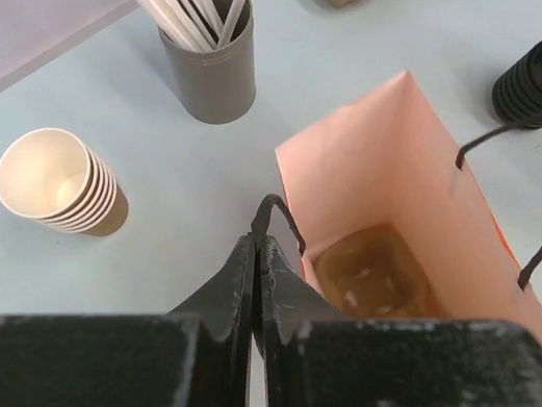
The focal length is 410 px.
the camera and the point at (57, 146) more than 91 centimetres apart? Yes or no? No
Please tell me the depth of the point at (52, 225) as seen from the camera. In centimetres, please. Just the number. 39
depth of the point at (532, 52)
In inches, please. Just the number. 19
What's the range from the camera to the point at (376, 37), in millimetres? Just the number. 599
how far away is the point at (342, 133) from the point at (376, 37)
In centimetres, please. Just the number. 37
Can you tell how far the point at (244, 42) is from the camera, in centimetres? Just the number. 43
